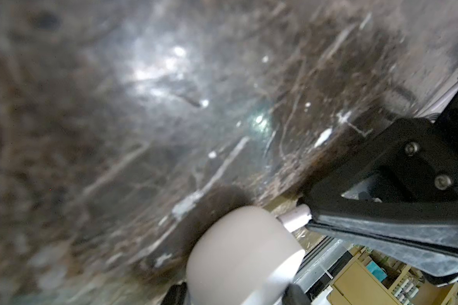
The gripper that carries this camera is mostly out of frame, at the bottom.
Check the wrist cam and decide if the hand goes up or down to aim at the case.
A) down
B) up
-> B
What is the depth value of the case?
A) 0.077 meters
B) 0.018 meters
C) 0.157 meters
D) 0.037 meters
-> A
